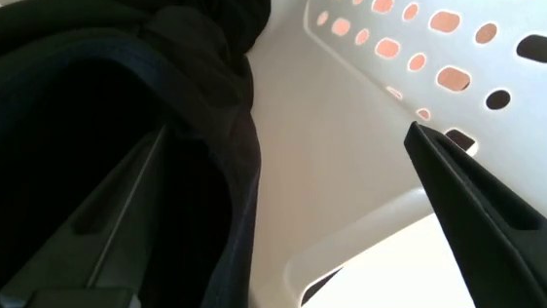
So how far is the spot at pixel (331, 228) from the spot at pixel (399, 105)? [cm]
Roughly 11 cm.
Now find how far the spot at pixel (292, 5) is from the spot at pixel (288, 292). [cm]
approx 32 cm
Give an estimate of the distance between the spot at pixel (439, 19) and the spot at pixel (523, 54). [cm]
Approximately 7 cm.
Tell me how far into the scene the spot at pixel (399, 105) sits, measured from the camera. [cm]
I'd say 24 cm.
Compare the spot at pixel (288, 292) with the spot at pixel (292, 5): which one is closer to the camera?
Closer: the spot at pixel (288, 292)
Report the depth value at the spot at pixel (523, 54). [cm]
That's 19 cm.
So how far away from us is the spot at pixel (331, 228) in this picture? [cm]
Estimated at 20 cm.
